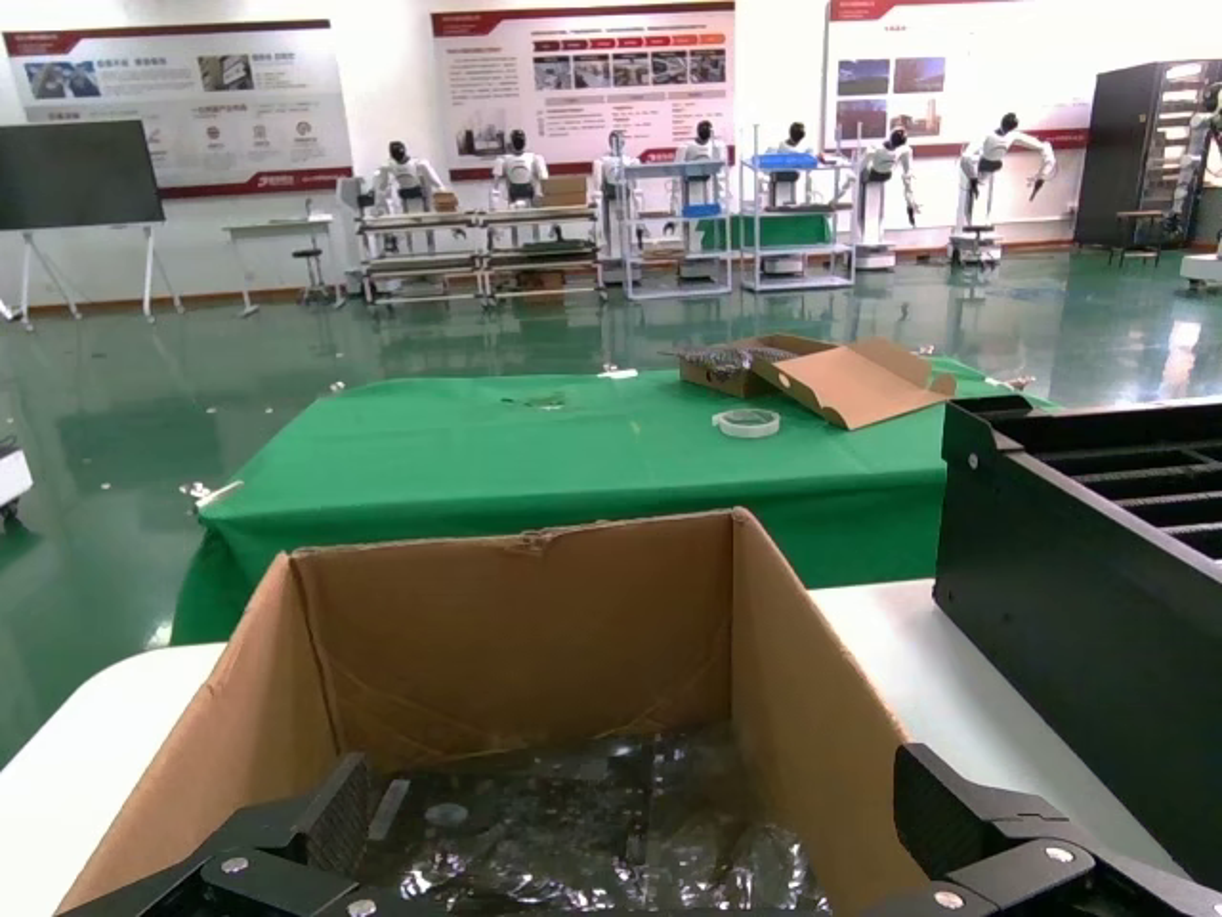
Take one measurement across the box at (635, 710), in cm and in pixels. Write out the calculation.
Real span: about 25.8 cm
Edges: (190, 705), (889, 713)
Span in the image = sqrt((889 - 190)^2 + (713 - 705)^2) = 699 px
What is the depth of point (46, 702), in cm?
192.0
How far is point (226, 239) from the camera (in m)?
6.685
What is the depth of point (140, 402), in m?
4.335
